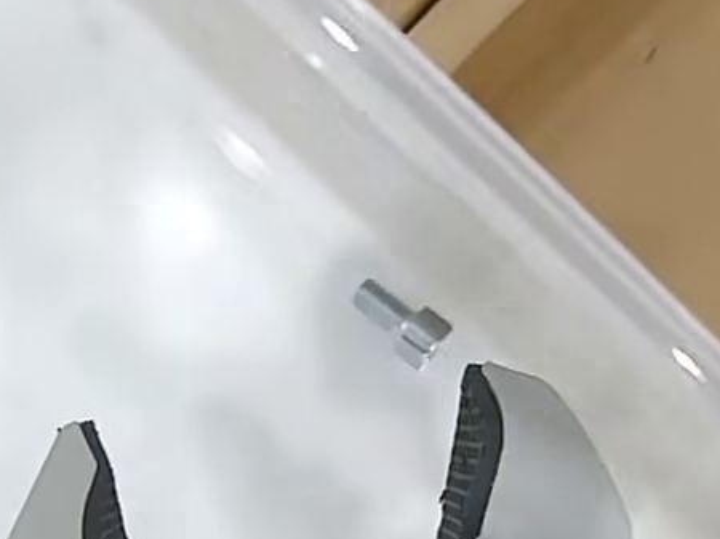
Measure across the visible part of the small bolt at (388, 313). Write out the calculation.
Physical span ~ 2.4 cm
Opposite edges: (357, 291), (438, 349)
Apparent span = sqrt((438 - 357)**2 + (349 - 291)**2) = 100 px
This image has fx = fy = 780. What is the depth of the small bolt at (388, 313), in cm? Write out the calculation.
Distance from the camera = focal length * physical span / apparent span = 780 * 2.4 / 100 = 18.7 cm
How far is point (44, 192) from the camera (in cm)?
18.3
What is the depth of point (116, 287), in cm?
18.6
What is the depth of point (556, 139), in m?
0.171
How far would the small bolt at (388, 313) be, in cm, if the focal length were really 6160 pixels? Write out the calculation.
Distance from the camera = focal length * physical span / apparent span = 6160 * 2.4 / 100 = 147.8 cm
